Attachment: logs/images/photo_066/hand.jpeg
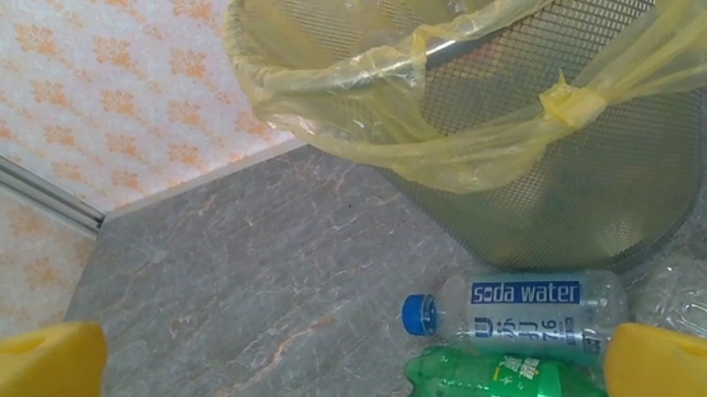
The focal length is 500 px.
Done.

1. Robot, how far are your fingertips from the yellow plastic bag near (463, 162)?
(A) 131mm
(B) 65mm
(A) 131mm
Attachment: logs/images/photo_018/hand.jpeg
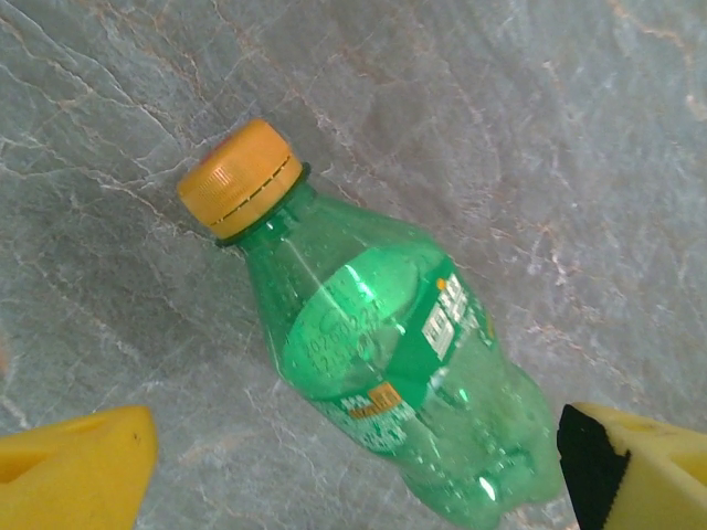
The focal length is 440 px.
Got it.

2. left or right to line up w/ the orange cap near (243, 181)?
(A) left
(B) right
(A) left
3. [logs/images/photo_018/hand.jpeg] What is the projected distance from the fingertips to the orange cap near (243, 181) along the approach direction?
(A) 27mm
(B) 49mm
(A) 27mm
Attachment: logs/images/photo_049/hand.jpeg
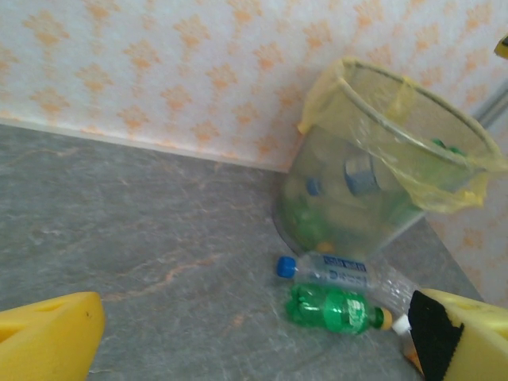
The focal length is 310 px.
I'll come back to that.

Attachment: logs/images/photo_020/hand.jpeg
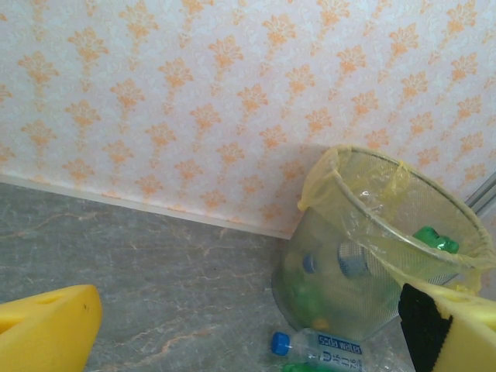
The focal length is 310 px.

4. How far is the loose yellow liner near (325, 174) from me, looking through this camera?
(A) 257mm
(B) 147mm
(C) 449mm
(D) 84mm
(C) 449mm
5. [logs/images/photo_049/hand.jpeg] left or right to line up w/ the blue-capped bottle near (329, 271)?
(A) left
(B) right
(B) right
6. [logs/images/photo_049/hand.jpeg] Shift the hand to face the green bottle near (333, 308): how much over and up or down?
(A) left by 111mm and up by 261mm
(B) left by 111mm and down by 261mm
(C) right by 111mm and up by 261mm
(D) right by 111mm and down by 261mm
(D) right by 111mm and down by 261mm
